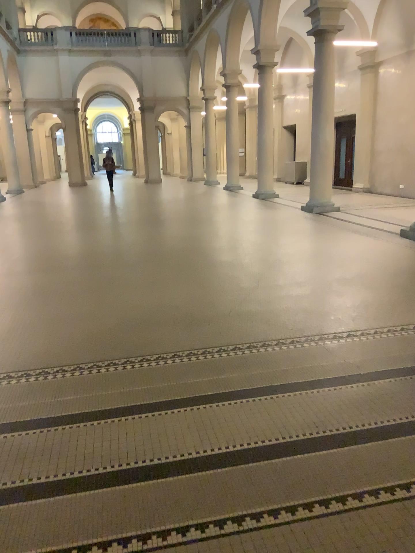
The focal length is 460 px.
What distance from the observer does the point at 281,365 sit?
3.37 meters

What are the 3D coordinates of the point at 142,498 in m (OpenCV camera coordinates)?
(-0.29, 1.05, 2.10)

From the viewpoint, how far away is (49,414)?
2816 mm

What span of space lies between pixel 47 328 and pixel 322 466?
9.28 ft

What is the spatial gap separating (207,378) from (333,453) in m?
1.09

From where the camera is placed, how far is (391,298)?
4.68 meters

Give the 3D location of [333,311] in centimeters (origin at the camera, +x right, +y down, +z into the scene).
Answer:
(121, 39, 441)

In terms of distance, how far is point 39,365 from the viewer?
3.51m

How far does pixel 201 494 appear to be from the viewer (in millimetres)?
2119

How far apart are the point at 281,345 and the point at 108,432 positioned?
1626 mm

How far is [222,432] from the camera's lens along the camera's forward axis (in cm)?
258

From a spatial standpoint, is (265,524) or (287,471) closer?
(265,524)

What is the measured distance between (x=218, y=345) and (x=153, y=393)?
0.87 metres

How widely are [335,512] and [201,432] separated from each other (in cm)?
85

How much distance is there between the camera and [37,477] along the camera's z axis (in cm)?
226

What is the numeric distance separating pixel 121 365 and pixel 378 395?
5.98 feet

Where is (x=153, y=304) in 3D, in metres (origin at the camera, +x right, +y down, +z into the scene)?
(-0.55, 0.35, 4.73)

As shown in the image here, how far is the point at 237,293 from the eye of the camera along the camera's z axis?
196 inches

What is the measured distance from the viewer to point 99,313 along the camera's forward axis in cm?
453
